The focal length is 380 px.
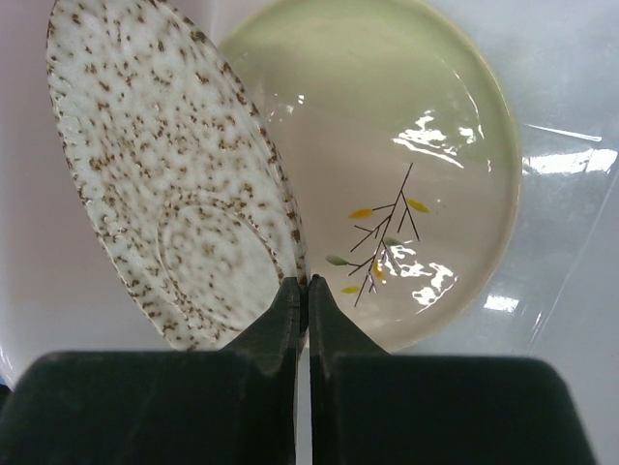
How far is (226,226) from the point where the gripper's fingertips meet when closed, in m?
0.040

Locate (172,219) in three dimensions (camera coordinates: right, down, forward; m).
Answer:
(-0.060, -0.008, 0.167)

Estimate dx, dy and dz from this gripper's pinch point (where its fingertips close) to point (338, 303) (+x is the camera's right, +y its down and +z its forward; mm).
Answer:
(19, 23, 89)

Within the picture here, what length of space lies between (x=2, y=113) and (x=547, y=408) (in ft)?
0.769

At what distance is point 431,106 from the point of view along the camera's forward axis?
19.5 cm

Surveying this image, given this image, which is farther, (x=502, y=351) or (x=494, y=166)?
(x=502, y=351)

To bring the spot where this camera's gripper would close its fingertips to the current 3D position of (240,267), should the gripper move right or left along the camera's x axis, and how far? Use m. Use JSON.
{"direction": "left", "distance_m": 0.028}

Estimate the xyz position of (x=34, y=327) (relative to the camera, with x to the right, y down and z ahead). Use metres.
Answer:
(-0.156, 0.051, 0.212)

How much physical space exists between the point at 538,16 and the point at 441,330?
0.167 metres

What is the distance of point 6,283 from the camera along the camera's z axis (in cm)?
19.9

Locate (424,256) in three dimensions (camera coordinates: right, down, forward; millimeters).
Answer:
(64, 11, 213)

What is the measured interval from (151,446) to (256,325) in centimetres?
6.5

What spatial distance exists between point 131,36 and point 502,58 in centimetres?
16.5

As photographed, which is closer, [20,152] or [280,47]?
[20,152]

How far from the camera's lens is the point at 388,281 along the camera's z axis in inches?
8.82

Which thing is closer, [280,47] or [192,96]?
[192,96]

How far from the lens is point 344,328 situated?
0.092 meters

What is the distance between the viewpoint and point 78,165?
17.4 centimetres

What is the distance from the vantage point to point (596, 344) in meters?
0.195

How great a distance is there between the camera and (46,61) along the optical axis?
0.153 metres

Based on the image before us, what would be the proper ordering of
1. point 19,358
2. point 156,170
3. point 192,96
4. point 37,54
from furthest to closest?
point 19,358
point 37,54
point 156,170
point 192,96

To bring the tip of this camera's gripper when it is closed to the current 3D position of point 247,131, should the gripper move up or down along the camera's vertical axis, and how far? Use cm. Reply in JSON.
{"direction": "up", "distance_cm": 5.5}

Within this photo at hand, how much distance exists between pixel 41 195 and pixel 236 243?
126 millimetres

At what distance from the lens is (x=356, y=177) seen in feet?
0.713

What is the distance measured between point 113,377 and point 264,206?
111 mm

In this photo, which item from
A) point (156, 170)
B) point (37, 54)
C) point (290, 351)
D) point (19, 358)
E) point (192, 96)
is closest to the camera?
point (290, 351)

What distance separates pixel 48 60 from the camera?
0.501ft
